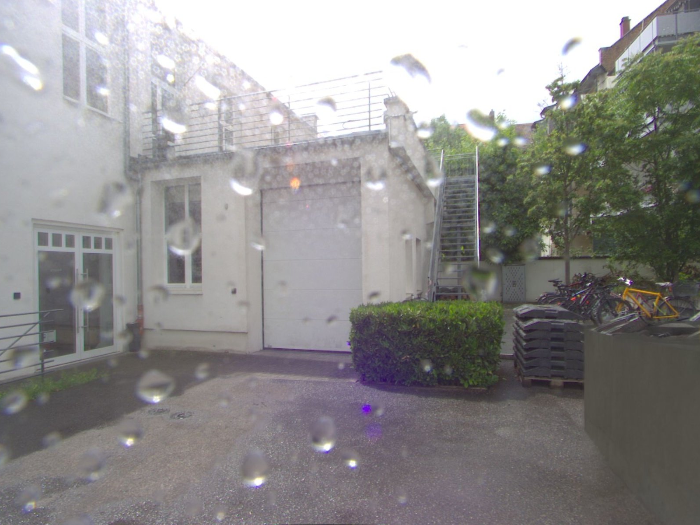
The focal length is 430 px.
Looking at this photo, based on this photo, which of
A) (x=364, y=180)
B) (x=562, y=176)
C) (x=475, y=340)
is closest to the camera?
(x=475, y=340)

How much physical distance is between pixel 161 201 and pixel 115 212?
1.06 metres

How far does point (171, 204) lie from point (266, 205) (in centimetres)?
249

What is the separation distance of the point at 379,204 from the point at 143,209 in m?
5.40

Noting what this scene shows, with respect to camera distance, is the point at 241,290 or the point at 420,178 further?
the point at 420,178

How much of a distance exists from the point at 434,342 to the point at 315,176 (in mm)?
4589

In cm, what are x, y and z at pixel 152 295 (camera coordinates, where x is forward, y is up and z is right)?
(931, -71, -439)

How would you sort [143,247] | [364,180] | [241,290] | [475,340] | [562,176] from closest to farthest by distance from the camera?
[475,340]
[364,180]
[241,290]
[143,247]
[562,176]

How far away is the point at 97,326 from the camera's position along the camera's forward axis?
9685 millimetres

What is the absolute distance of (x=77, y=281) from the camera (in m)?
8.05

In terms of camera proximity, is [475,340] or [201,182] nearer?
[475,340]

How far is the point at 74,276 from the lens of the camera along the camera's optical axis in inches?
316

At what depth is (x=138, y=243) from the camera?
9.38 metres

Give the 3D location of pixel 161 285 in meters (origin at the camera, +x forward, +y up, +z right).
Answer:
(9.58, -0.51, -4.31)

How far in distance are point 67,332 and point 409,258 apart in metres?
8.34

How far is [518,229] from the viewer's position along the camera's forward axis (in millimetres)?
17514

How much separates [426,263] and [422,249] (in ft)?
3.09

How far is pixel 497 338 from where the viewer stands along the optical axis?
18.9 ft

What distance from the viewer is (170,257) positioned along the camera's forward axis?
9.84 m

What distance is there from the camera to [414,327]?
5681mm

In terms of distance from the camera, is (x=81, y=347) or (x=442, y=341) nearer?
(x=442, y=341)

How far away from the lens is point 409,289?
10631 millimetres

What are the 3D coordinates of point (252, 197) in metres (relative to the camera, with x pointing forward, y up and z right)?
(8.99, 1.33, -2.07)
